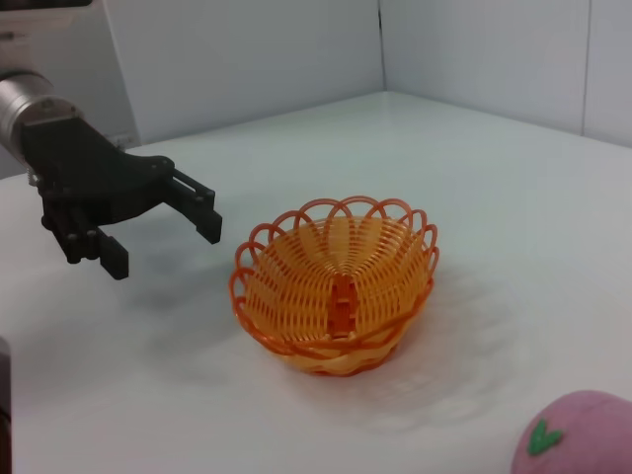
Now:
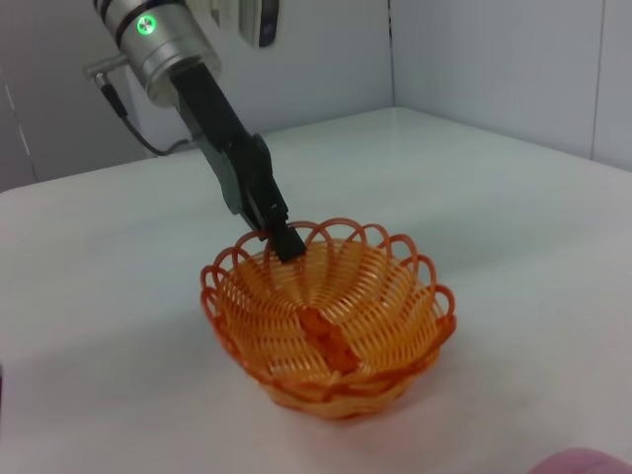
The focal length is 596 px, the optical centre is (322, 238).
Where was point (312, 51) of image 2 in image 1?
[303, 37]
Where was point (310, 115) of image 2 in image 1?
[303, 100]
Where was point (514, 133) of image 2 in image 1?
[506, 112]
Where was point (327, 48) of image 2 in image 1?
[318, 34]
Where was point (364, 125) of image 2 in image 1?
[357, 109]
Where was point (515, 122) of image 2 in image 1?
[507, 101]
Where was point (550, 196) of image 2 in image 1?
[543, 168]
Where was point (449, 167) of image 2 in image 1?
[443, 145]
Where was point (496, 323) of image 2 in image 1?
[496, 284]
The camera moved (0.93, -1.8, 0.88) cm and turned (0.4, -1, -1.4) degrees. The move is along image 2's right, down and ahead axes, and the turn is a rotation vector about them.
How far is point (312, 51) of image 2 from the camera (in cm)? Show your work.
Match in image 1: (303, 37)
Lens distortion: small
Corrected for the turn = (303, 37) rotated by (-0.4, 1, 1.4) degrees = (318, 41)
Shift in y = 41 - 51 = -10 px
Pixels from centre = 41 - 238 = -197 px
Depth = (focal length * move down - pixels from centre * move ahead) / shift = (596 * (-1.8) - (-197) * 0.88) / (-10) = (-1072.8 - (-173.36)) / (-10) = -899.44 / (-10) = 89.9 cm
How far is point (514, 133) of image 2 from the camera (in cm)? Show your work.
Match in image 1: (506, 112)
Lens distortion: small
Corrected for the turn = (506, 112) rotated by (-0.4, 1, 1.4) degrees = (520, 120)
Shift in y = 120 - 133 = -13 px
Pixels from centre = 120 - 238 = -118 px
Depth = (focal length * move down - pixels from centre * move ahead) / shift = (596 * (-1.8) - (-118) * 0.88) / (-13) = (-1072.8 - (-103.84)) / (-13) = -968.96 / (-13) = 74.5 cm
